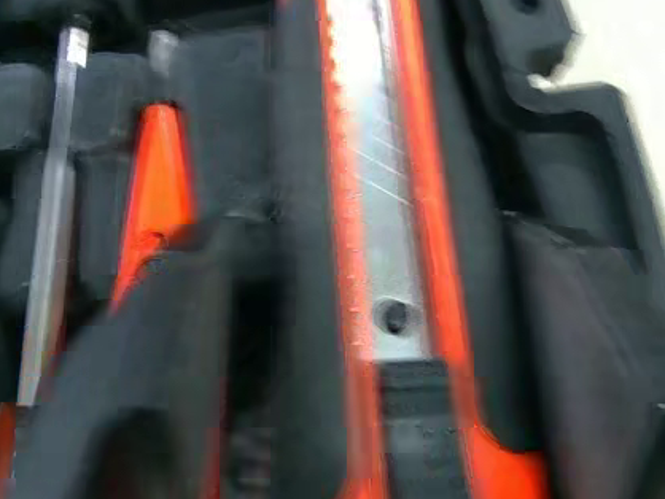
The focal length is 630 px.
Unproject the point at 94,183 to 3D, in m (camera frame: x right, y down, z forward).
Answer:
(-0.044, -0.012, 0.114)

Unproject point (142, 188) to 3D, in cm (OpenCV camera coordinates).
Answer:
(-3.4, -1.1, 11.2)

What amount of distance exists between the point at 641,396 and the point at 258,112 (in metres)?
0.078

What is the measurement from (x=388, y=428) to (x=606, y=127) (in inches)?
2.28

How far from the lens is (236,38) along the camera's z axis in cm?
12.0

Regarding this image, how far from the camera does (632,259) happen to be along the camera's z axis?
93 mm

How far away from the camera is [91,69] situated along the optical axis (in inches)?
4.72

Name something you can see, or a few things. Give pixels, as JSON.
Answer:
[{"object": "knife", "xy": [363, 216]}]

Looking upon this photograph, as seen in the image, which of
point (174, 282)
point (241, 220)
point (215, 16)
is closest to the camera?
point (174, 282)

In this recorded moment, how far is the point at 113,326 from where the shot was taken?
7.2cm

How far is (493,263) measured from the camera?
0.333ft

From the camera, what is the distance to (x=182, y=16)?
14.0cm

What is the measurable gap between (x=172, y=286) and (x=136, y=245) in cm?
3.2

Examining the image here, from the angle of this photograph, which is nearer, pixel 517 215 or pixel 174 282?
pixel 174 282

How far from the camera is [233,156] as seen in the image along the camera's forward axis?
111 millimetres

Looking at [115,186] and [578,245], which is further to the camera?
[115,186]

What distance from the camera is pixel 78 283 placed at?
0.370ft

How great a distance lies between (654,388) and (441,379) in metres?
0.033
